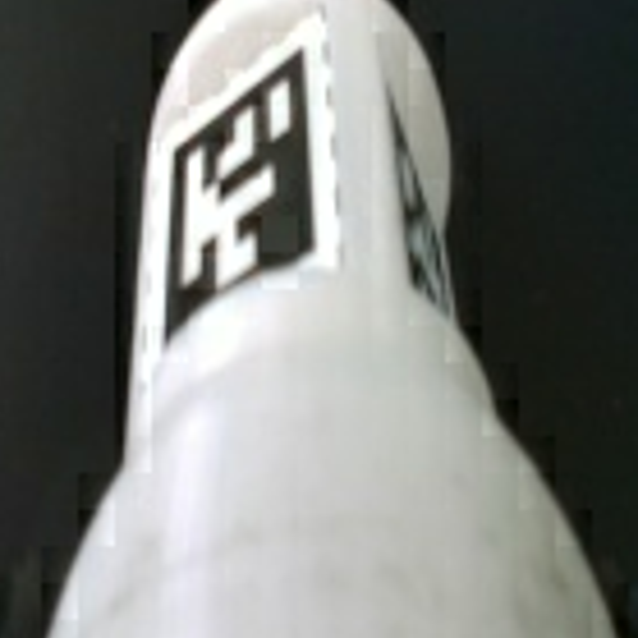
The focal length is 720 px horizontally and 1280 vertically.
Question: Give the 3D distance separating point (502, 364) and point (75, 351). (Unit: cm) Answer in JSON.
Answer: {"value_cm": 7.9}

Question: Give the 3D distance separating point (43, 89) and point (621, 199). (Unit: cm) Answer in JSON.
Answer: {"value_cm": 12.2}

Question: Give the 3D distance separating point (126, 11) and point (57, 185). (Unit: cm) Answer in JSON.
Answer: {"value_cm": 2.9}

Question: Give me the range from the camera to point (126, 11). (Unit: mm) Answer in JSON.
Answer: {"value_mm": 147}

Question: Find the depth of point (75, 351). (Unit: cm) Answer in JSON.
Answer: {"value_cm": 12.3}

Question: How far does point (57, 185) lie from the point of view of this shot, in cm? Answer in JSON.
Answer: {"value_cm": 13.1}

